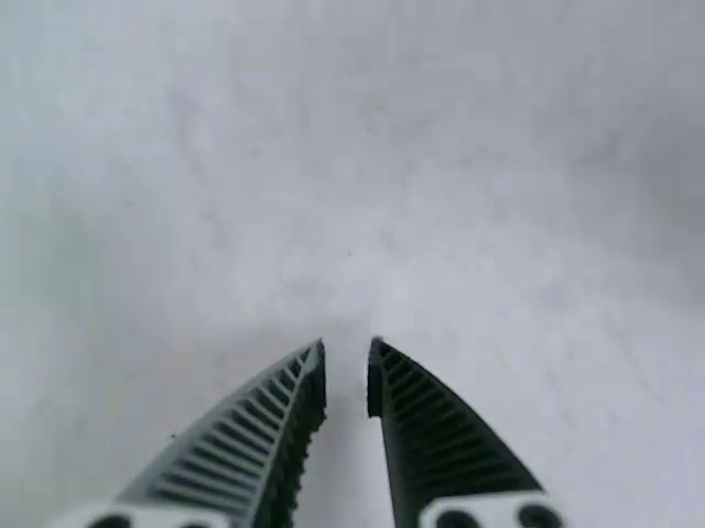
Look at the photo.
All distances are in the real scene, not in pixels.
As the crow flies, the spot at (293,363) to the spot at (208,429) is 3.0 centimetres.
The scene depth at the spot at (302,55) is 18.7 centimetres.
Looking through the camera, the spot at (215,79) is about 19.2 centimetres away.
From the viewpoint of this photo, the spot at (476,471) is 8.8 centimetres away.
Relative to the camera, the spot at (293,363) sits at a depth of 12.2 centimetres.
